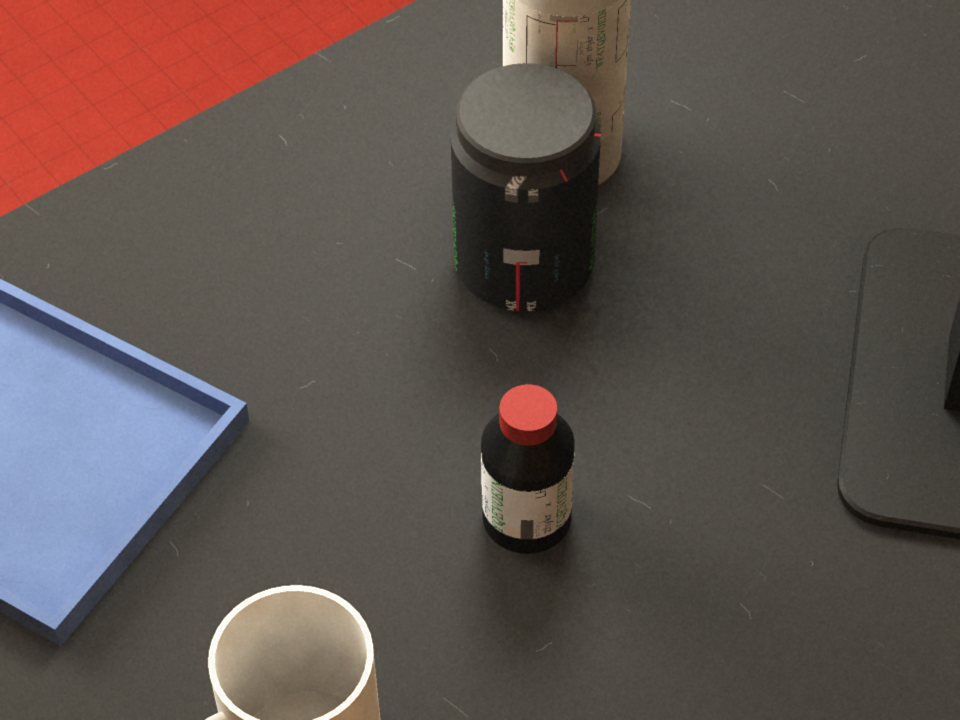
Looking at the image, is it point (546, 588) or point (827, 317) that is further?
point (827, 317)

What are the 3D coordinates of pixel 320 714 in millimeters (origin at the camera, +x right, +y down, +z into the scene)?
(-83, 185, 1076)

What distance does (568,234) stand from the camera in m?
1.20

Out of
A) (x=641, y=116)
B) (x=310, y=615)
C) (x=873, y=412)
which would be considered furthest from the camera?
(x=641, y=116)

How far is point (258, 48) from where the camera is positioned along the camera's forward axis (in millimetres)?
2384

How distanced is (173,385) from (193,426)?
0.03m

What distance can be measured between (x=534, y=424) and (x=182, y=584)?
0.722ft

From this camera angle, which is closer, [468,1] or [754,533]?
[754,533]

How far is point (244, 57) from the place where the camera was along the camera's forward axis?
237.5 cm

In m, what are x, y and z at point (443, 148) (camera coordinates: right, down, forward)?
(-0.024, -0.136, 1.332)

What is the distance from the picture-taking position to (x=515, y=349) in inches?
48.40

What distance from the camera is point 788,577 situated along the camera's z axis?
1.13m

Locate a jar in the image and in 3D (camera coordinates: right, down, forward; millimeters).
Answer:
[525, 186], at (25, -97, 1155)

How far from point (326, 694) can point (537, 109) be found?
0.35 metres

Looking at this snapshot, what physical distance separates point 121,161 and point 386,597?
37.4 centimetres

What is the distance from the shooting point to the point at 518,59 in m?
1.23

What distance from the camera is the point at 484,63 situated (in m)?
1.38

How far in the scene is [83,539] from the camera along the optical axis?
1146mm
